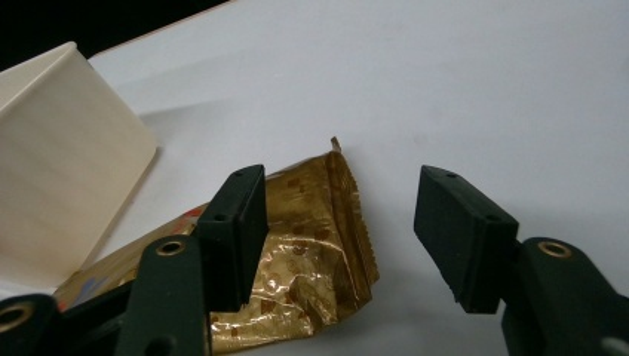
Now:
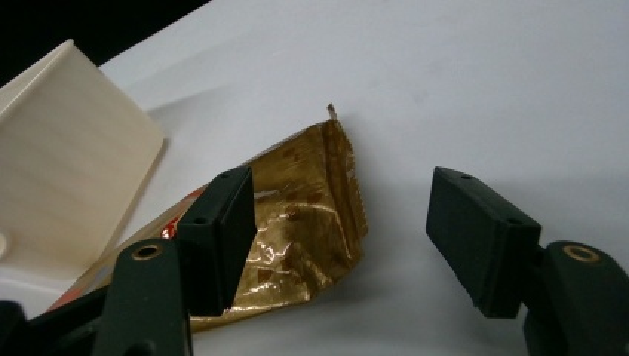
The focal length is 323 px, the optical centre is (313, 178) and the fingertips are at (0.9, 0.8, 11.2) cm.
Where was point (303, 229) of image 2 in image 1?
[309, 264]
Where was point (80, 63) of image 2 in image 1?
[82, 67]
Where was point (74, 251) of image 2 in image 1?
[56, 259]
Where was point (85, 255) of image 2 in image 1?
[65, 265]
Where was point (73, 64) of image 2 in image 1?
[74, 67]
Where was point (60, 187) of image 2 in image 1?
[47, 191]
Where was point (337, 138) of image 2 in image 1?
[341, 172]
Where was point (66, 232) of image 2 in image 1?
[49, 239]
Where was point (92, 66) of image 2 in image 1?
[91, 69]
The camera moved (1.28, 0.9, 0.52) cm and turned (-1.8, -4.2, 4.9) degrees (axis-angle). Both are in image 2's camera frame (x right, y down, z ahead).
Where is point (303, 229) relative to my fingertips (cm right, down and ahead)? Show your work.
Same point in image 1: (309, 264)
Lens distortion: small
Without the rotation = (309, 264) rotated by (1.8, 4.2, -4.9) degrees = (340, 252)
Shift in x = 340 − 303 = 37 px
Pixels from centre = 340 − 313 = 27 px
Depth = (focal length × move right − pixels from centre × move ahead) ÷ shift = (323 × 1.28 − 27 × 0.52) ÷ 37 = (413.44 − 14.04) ÷ 37 = 399.4 ÷ 37 = 10.8 cm
Right of the camera = (x − centre x) × depth ÷ focal length = (303 − 313) × 10.8 ÷ 323 = -0.3 cm
Down from the camera = (y − centre y) × depth ÷ focal length = (229 − 178) × 10.8 ÷ 323 = 1.7 cm
Offset = (right, down, depth) − fingertips = (-0.3, 1.7, 10.8) − (0.9, 0.8, 11.2) = (-1.2, 0.9, -0.4) cm
Between the fingers? yes
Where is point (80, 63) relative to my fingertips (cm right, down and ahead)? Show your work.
Same point in image 1: (82, 67)
Lens distortion: small
Without the rotation = (82, 67) rotated by (1.8, 4.2, -4.9) degrees = (105, 80)
Shift in x = 105 − 80 = 25 px
Pixels from centre = 105 − 313 = -208 px
Depth = (focal length × move right − pixels from centre × move ahead) ÷ shift = (323 × 1.28 − (-208) × 0.52) ÷ 25 = (413.44 − (-108.16)) ÷ 25 = 521.6 ÷ 25 = 20.9 cm
Right of the camera ≈ -15.2 cm
Down from the camera ≈ -7.6 cm
Offset = (right, down, depth) − fingertips = (-15.2, -7.6, 20.9) − (0.9, 0.8, 11.2) = (-16.1, -8.4, 9.7) cm
Between the fingers? no
